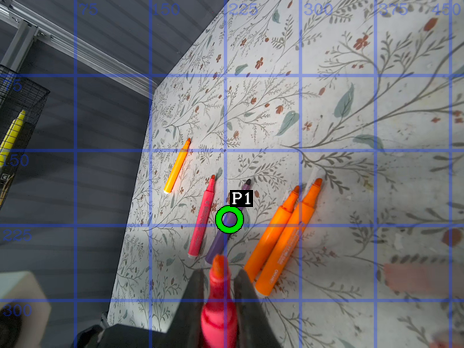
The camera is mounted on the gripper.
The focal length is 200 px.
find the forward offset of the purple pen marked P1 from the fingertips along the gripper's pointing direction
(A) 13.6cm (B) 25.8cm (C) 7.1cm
A
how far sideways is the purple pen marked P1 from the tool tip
1.4cm right
